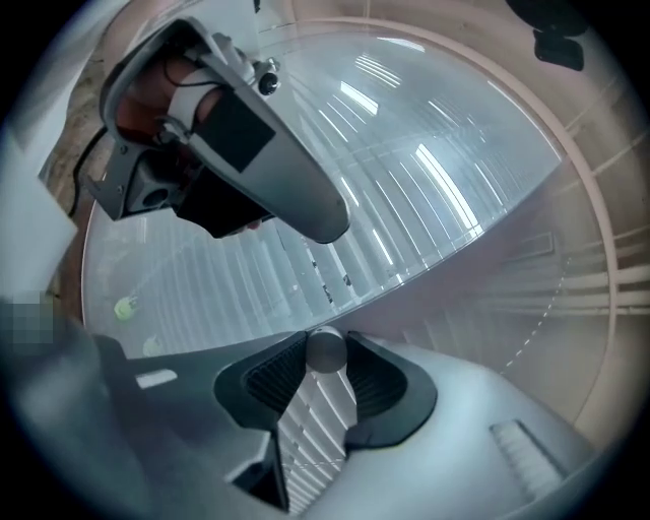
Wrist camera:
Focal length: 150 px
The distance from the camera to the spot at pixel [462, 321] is twelve centimetres.
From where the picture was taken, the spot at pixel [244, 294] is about sixteen centimetres away.
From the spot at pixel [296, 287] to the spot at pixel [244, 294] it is six centimetres.
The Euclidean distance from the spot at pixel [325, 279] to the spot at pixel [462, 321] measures fifteen centimetres.
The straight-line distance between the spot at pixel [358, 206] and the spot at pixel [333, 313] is eleven centimetres.
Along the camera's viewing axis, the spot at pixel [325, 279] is fifteen centimetres out.
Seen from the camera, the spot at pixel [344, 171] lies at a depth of seventeen centimetres.
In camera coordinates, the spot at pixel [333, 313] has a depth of fifteen centimetres.
